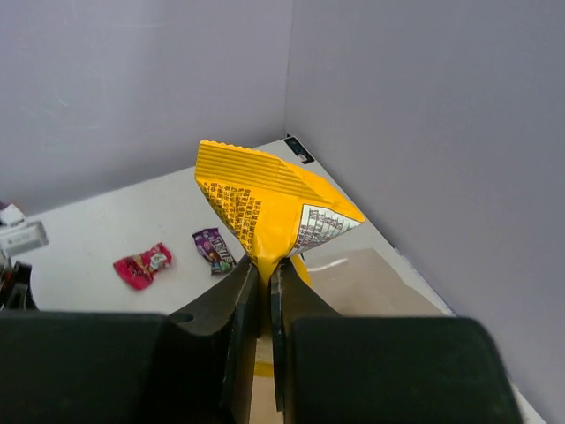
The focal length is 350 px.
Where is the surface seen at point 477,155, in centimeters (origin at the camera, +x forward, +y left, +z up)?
(50.6, -28.7, 9.1)

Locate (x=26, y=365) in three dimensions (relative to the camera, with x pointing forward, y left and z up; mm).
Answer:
(31, 23, -13)

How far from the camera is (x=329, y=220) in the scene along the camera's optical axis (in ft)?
0.396

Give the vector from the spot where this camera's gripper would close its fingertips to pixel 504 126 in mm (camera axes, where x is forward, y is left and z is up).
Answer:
(308, -303, 137)

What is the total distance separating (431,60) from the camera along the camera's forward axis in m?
0.518

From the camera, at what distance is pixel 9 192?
72.4cm

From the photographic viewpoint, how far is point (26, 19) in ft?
1.789

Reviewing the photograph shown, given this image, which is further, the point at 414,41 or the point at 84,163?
the point at 84,163

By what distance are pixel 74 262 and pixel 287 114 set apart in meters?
0.621

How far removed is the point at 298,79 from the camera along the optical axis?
2.738ft

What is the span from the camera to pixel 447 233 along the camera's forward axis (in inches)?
24.08

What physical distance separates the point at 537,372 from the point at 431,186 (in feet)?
1.095

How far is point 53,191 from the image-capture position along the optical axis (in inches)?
30.37

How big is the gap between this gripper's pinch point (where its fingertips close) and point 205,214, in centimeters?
63.8

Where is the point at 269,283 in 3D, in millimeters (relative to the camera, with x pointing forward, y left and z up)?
(120, 5, -23)

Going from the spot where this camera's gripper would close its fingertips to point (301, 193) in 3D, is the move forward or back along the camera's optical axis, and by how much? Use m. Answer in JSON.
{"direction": "back", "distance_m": 0.031}

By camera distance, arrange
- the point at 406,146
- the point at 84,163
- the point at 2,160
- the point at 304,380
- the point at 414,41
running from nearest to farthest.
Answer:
the point at 304,380 → the point at 414,41 → the point at 406,146 → the point at 2,160 → the point at 84,163

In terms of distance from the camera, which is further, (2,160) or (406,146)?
(2,160)

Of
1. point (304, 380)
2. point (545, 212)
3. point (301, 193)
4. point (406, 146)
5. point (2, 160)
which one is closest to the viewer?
point (304, 380)

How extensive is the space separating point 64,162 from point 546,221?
0.875 metres

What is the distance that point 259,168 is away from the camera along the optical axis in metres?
0.118

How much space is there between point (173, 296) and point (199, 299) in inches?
23.27

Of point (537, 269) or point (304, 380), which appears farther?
point (537, 269)

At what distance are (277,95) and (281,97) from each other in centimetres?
1.4

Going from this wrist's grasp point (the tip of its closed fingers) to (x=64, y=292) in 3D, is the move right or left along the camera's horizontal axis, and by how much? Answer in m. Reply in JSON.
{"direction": "left", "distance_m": 0.395}

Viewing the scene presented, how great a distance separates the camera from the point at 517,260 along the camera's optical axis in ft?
1.657

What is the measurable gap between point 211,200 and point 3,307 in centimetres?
33.3
